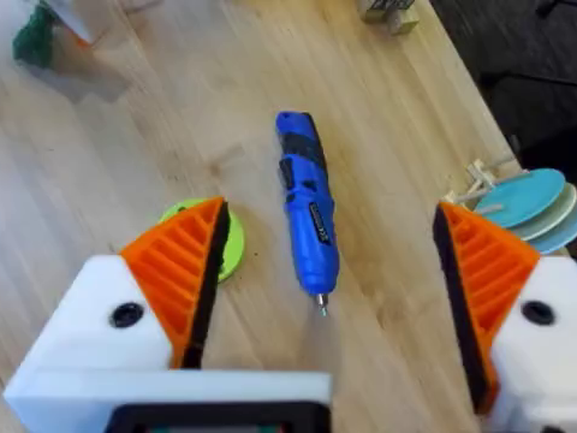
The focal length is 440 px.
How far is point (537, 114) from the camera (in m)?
1.796
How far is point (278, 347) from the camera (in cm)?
46.3
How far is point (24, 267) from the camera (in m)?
0.400
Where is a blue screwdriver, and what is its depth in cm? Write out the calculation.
Location: (303, 197)
Edges: (296, 111), (321, 295)
Span in the image = sqrt((321 - 296)^2 + (295 - 111)^2) = 186 px
Real span: about 20.5 cm
Distance from the camera = focal length * real span / span in the image = 440 * 20.5 / 186 = 48.5 cm
